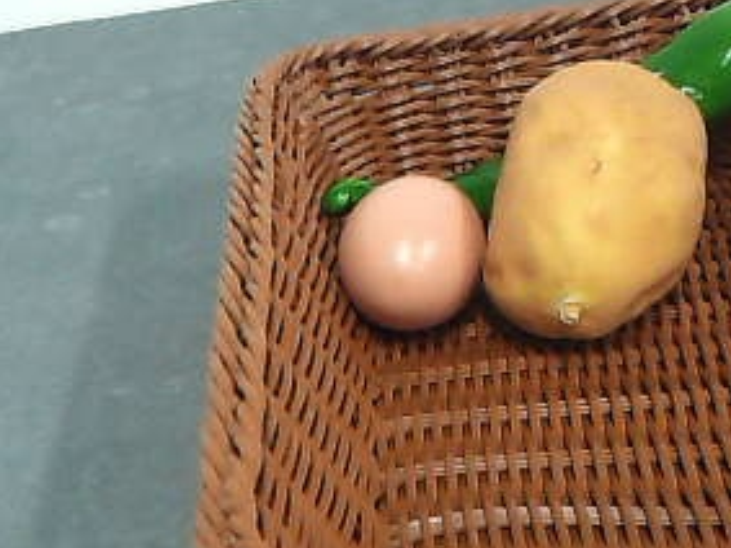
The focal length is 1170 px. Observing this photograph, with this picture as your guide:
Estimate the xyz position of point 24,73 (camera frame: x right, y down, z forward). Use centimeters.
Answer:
(-18.9, -11.1, 65.4)

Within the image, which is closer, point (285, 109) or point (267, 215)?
point (267, 215)

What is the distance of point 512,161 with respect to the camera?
33.6 cm

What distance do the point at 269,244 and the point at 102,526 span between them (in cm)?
9.0

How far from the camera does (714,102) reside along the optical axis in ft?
1.307

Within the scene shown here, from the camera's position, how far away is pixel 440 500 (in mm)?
296

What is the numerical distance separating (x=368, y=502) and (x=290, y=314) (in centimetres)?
5.2

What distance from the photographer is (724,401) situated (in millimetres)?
323

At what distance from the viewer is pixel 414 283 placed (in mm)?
338

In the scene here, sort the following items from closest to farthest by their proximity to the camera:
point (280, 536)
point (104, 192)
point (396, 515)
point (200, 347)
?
point (280, 536) → point (396, 515) → point (200, 347) → point (104, 192)

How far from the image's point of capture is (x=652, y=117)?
1.086 ft

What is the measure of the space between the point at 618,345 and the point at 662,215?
4.8cm

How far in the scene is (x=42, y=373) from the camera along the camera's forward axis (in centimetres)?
38.4

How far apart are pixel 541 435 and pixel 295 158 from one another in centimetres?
12.7

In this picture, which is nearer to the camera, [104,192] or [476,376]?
[476,376]

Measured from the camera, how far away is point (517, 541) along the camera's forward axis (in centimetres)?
28.2

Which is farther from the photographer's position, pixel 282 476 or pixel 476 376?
pixel 476 376

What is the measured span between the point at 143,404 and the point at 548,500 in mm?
135

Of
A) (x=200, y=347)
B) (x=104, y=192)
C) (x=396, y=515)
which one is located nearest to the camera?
(x=396, y=515)

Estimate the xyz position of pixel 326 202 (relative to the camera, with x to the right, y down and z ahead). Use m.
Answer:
(-0.013, -0.023, 0.382)

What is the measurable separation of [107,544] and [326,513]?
0.076m

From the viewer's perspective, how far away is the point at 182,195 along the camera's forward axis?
19.38 inches

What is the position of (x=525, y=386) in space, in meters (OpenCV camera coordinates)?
(0.045, 0.032, 0.335)
